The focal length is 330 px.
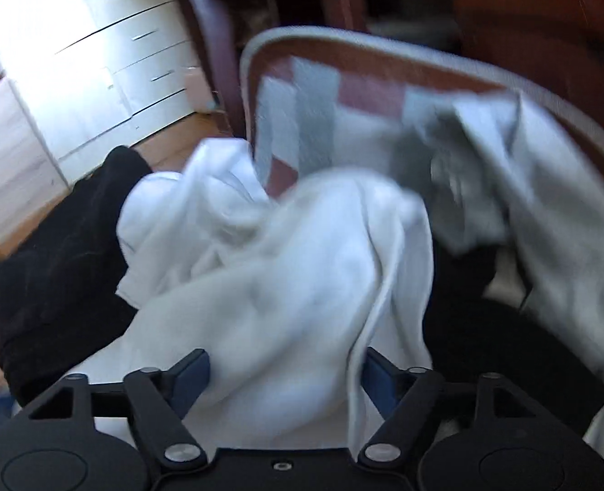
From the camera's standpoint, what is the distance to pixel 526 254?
0.242 meters

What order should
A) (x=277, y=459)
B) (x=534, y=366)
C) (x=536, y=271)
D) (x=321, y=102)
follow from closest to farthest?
(x=277, y=459), (x=534, y=366), (x=536, y=271), (x=321, y=102)

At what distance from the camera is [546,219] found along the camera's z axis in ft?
0.679

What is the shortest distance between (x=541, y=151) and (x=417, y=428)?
0.256 m

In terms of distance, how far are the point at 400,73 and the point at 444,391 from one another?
297 mm

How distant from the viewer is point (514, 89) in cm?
23.6

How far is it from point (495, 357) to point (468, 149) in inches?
6.32

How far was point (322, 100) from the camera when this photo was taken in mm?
351

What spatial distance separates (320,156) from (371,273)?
0.277m

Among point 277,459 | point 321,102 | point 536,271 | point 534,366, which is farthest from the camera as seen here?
point 321,102

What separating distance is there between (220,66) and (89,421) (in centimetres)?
57.4

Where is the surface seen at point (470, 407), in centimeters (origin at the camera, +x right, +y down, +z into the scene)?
(4.5, 4.1, 7.1)

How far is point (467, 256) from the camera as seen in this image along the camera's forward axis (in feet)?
0.910

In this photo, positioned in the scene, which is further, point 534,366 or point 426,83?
point 426,83

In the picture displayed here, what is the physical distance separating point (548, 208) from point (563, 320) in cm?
9.6

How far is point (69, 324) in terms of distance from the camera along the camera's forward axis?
0.208m

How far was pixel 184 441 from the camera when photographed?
0.054m

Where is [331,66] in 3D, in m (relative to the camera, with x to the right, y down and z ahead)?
(0.033, -0.189, 0.315)

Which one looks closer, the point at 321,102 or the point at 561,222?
the point at 561,222

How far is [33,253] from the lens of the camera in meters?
0.284

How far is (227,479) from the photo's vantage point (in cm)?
4.6

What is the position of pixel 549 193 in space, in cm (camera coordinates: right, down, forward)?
(20.6, -4.9, 22.1)
